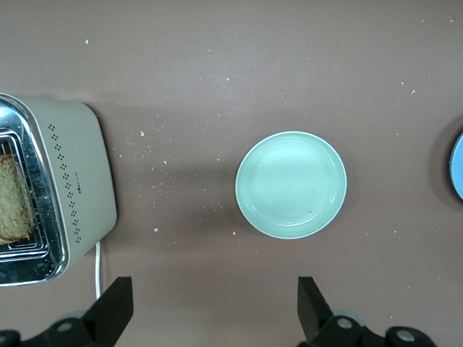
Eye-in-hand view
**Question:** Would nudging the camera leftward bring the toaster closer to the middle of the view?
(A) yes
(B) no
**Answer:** A

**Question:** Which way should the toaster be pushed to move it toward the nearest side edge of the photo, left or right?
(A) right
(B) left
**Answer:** B

